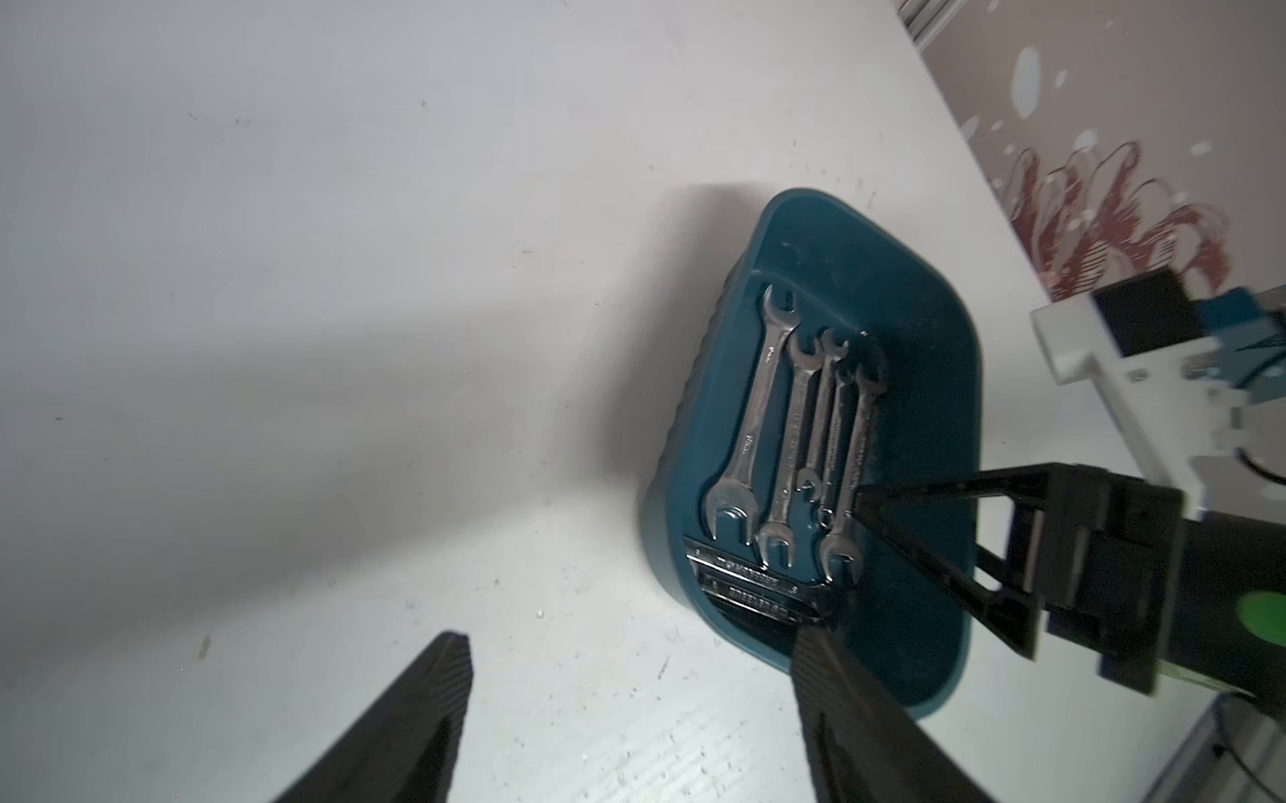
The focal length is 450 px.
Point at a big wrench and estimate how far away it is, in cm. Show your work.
Position in the image: (837, 545)
Opposite edges: (839, 557), (863, 373)
Span in pixels = √((863 - 839)² + (557 - 373)²) = 186 px
True span ≈ 12.2 cm
Distance from the camera = focal length · true span / span in pixels = 450 · 12.2 / 186 = 29.5 cm
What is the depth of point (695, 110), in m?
0.354
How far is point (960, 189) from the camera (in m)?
0.458
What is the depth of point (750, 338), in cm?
30.0
